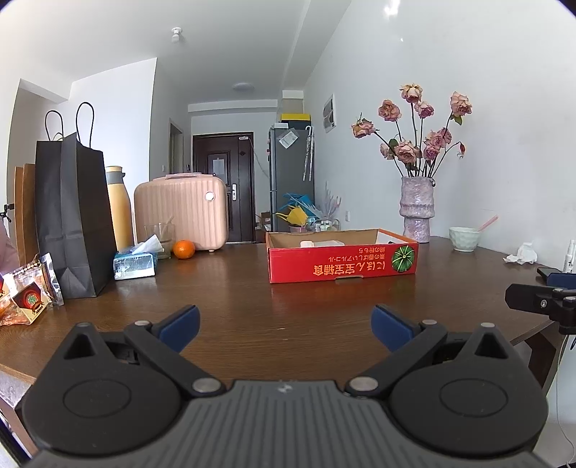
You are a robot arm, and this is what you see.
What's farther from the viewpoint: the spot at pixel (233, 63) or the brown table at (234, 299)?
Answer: The spot at pixel (233, 63)
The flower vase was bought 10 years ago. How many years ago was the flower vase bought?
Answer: 10 years ago.
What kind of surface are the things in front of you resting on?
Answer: A dark brown tabletop.
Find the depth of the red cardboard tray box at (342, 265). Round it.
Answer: 0.5 metres
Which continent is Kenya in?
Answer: Kenya is in Africa.
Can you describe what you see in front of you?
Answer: I see a dark brown tabletop with a red open box near the middle and a tall vase of pinkish flowers behind it on the right. A black paper bag, a tissue pack and a pink case stand on the left. Behind the table is a room with white walls and a dark door, and my black gripper is at the bottom of the view.
